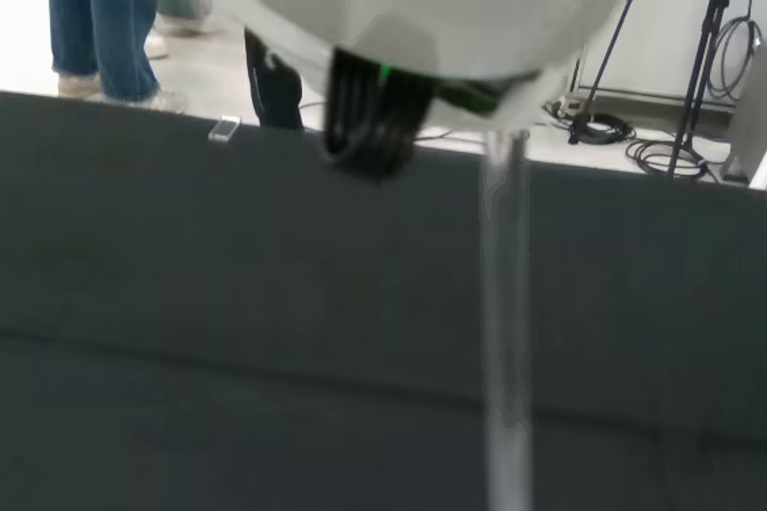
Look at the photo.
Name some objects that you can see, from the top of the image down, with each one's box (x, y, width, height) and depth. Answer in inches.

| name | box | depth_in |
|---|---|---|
| black tripod | [668, 0, 61, 179] | 94.3 |
| coiled black cable | [709, 0, 54, 102] | 102.0 |
| black tripod | [569, 0, 64, 145] | 104.0 |
| coiled black cable | [543, 102, 93, 43] | 105.6 |
| metal clip | [209, 117, 32, 27] | 29.9 |
| coiled black cable | [626, 138, 92, 44] | 100.8 |

